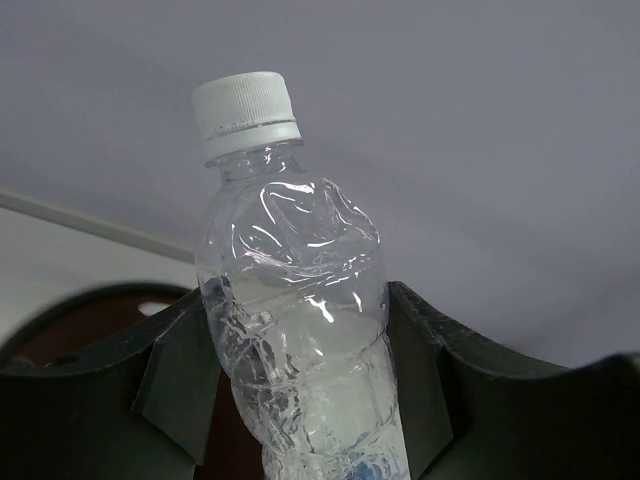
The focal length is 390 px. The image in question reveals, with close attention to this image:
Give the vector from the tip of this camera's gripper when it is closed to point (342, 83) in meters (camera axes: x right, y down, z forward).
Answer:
(0.030, -0.219, 0.338)

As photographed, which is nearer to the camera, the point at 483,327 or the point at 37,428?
the point at 37,428

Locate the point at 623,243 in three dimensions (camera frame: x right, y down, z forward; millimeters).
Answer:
(530, -4, 682)

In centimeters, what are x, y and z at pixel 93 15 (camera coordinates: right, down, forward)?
(-25.5, -25.6, 43.1)

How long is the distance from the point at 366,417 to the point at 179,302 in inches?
2.85

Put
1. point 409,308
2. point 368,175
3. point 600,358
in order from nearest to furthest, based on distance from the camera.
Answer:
1. point 409,308
2. point 368,175
3. point 600,358

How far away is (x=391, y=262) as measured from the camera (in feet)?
2.32

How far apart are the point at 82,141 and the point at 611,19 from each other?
0.68 metres

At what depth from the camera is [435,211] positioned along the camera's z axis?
0.63m

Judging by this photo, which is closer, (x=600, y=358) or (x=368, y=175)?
(x=368, y=175)

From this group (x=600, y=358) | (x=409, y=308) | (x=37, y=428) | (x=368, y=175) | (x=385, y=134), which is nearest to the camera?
(x=37, y=428)

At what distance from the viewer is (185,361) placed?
0.329 feet

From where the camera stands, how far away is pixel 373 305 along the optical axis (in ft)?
0.43

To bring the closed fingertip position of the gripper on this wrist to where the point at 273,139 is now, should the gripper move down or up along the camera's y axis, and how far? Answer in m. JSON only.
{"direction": "up", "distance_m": 0.048}

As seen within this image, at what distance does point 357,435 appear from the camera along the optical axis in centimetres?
13.2

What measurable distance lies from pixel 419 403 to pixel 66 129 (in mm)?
596

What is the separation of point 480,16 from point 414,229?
318 mm

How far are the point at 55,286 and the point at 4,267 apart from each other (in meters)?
0.07

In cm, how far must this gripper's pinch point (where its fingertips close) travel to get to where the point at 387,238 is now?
52.9

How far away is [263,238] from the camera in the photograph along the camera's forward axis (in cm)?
12.1

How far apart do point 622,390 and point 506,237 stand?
0.69 metres

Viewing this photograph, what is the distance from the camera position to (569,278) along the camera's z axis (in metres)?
0.74

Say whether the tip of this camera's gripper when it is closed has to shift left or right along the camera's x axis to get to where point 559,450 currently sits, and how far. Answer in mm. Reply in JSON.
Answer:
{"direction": "right", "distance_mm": 35}

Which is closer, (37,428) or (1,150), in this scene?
(37,428)

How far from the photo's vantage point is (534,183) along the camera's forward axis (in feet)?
1.95

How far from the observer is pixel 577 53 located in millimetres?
468

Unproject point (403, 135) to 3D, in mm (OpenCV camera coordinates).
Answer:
(111, -152, 537)
